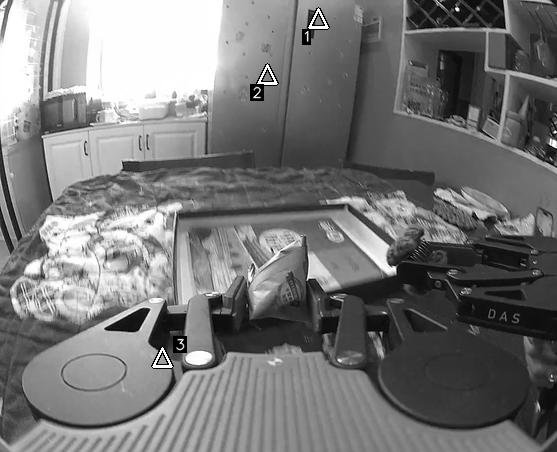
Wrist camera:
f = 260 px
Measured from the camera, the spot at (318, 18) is 121.8 cm away.
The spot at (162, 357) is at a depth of 5.8 cm.
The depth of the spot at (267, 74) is 133.4 cm.
